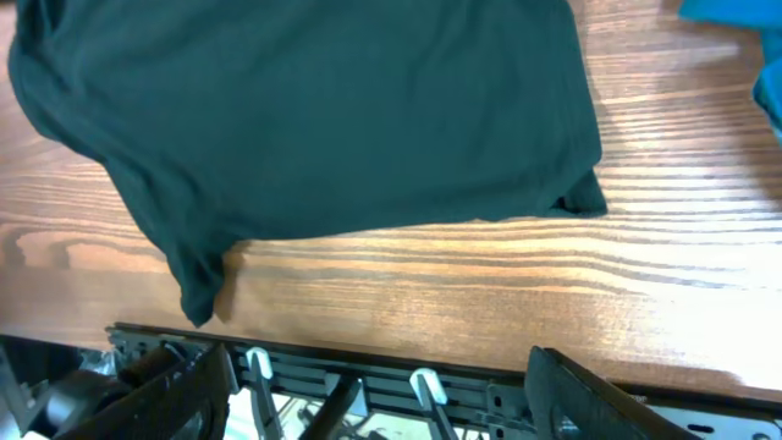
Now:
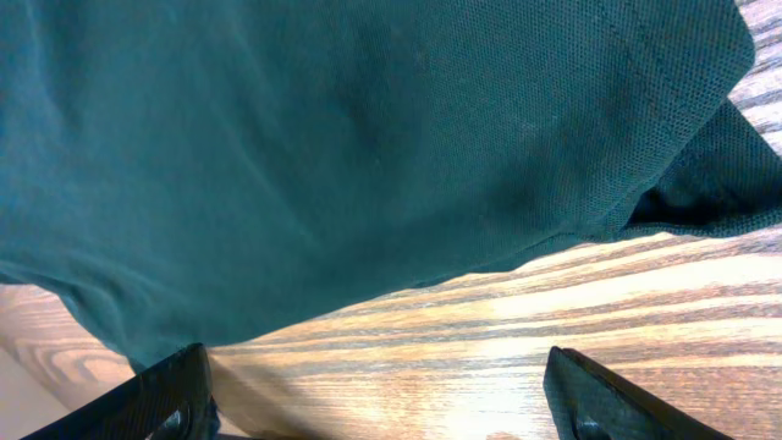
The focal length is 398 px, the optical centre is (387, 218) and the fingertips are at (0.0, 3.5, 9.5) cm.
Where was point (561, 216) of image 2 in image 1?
[529, 199]
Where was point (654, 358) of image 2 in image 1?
[540, 285]
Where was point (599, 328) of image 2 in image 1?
[521, 265]
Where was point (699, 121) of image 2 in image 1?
[582, 172]
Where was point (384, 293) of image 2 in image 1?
[419, 224]
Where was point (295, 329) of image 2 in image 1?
[336, 241]
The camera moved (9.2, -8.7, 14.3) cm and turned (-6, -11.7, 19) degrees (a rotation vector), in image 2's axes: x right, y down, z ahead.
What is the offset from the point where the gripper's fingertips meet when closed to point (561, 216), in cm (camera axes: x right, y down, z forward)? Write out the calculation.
Match in image 1: (529, 199)
Lens distortion: small
With the camera's turn undone = (529, 199) rotated by (6, 11.7, -19) degrees = (608, 88)
Parallax in y = 88 - 216 = -128 px
Pixels from centre = 88 - 218 = -130 px
Depth = (focal length * move down - pixels from centre * move ahead) / parallax = (398 * (-8.7) - (-130) * 14.3) / (-128) = (-3462.6 - (-1859)) / (-128) = -1603.6 / (-128) = 12.5 cm
Right of the camera = (x - centre x) * depth / focal length = (561 - 387) * 12.5 / 398 = 5.5 cm
Down from the camera = (y - centre y) * depth / focal length = (216 - 218) * 12.5 / 398 = -0.1 cm
Offset = (right, down, depth) - fingertips = (5.5, -0.1, 12.5) - (0.0, 3.5, 9.5) = (5.5, -3.6, 3.0) cm
Between the fingers? no
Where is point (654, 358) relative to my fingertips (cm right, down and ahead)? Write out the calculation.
Match in image 1: (540, 285)
Lens distortion: small
With the camera's turn undone = (540, 285) rotated by (6, 11.7, -19) degrees = (649, 175)
Parallax in y = 175 - 358 = -183 px
Pixels from centre = 175 - 218 = -43 px
Depth = (focal length * move down - pixels from centre * move ahead) / parallax = (398 * (-8.7) - (-43) * 14.3) / (-183) = (-3462.6 - (-614.9)) / (-183) = -2847.7 / (-183) = 15.6 cm
Right of the camera ≈ 10.7 cm
Down from the camera ≈ 5.5 cm
Offset = (right, down, depth) - fingertips = (10.7, 5.5, 15.6) - (0.0, 3.5, 9.5) = (10.7, 2.0, 6.1) cm
Between the fingers? no
